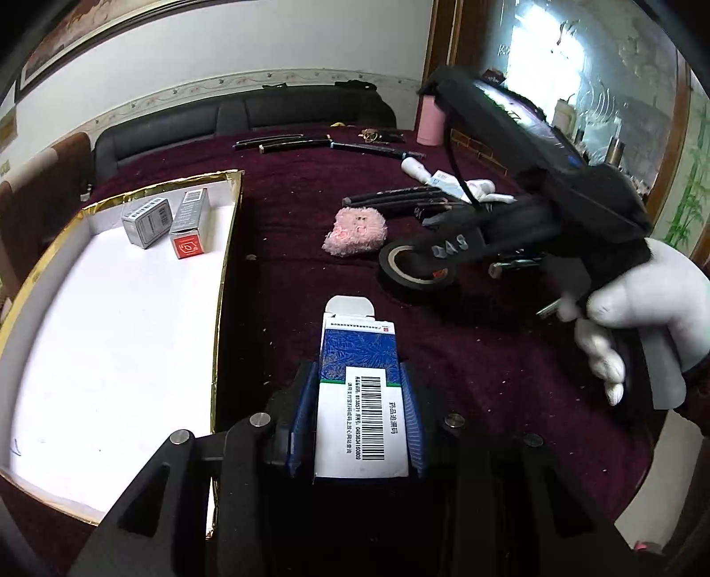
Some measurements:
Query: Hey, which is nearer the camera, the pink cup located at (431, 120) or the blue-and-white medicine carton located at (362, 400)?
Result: The blue-and-white medicine carton
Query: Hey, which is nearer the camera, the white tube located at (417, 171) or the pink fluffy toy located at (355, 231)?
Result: The pink fluffy toy
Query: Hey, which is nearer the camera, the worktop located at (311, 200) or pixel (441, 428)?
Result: Pixel (441, 428)
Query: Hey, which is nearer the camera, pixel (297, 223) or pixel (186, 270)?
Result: Pixel (186, 270)
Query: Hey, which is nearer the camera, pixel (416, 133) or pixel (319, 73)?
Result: Pixel (416, 133)
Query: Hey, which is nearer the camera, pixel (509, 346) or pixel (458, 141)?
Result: Pixel (509, 346)
